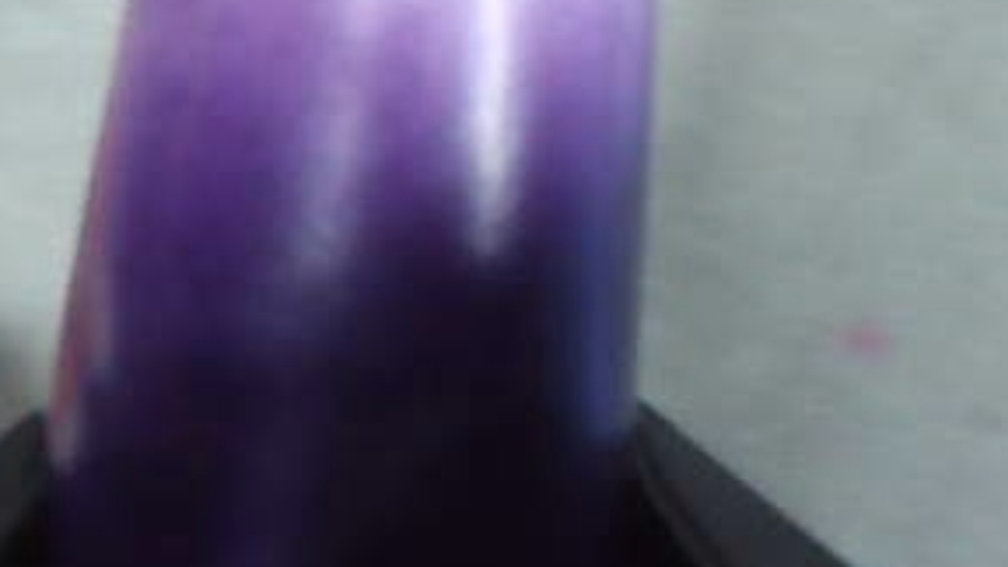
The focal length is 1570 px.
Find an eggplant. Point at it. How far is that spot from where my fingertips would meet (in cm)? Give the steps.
Where the fingertips would meet: at (341, 461), depth ≈ 12.3 cm
Eggplant: at (344, 404), depth ≈ 8.7 cm
Forward = object depth − fingertip depth = 8.7 − 12.3 = -3.6 cm
Right of the fingertips ≈ 0.0 cm
Down from the fingertips ≈ -1.2 cm
Straight-line distance = √(forward² + right² + down²) = √((-3.6)² + 0.0² + (-1.2)²) = 3.8 cm
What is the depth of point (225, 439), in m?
0.088
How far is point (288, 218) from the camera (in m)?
0.089
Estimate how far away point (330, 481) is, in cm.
8.7
